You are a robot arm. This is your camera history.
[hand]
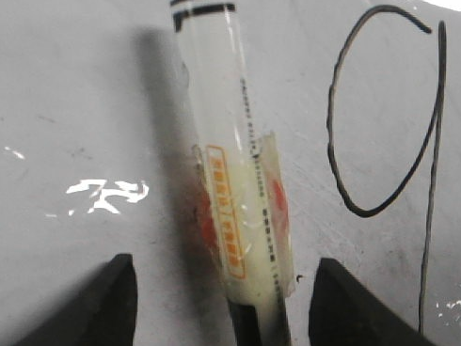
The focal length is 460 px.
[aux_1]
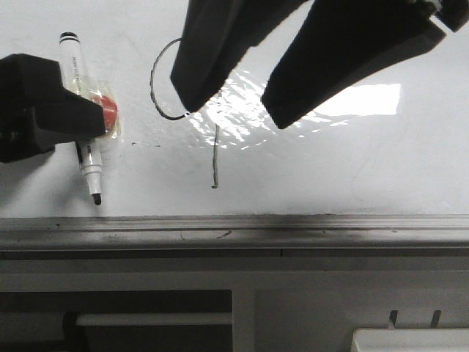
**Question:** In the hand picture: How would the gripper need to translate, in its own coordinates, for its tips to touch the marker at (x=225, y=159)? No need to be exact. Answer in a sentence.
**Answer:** It needs 0.00 m right, 0.03 m up and 0.01 m forward.

